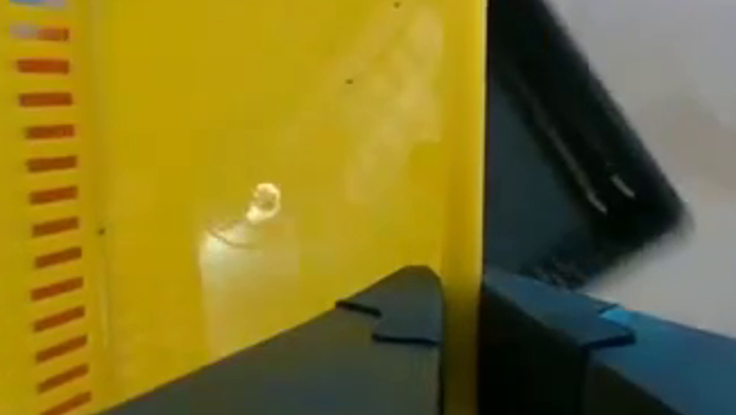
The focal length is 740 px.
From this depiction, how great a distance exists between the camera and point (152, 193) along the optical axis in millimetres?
191

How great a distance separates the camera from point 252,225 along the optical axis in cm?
18.5

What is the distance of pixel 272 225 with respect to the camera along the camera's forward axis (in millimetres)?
184

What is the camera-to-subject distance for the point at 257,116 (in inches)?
7.18

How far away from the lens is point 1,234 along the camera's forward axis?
171 millimetres

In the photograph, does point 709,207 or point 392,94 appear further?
point 709,207

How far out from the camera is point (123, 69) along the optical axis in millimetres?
188

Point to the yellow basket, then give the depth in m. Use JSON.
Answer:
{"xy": [214, 107], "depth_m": 0.185}

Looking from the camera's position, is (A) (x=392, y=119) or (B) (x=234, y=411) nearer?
(B) (x=234, y=411)

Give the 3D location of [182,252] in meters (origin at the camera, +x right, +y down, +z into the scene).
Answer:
(-0.048, 0.012, 0.190)

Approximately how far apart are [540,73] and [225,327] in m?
0.146

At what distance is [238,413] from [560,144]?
0.769ft

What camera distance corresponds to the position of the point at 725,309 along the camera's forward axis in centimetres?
41.7

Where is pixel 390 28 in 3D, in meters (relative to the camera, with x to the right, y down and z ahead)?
(0.005, -0.043, 0.173)

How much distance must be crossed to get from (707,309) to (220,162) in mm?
334

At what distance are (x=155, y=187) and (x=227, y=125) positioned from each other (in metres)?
0.026

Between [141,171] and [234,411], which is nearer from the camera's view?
[234,411]

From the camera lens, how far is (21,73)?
173 mm
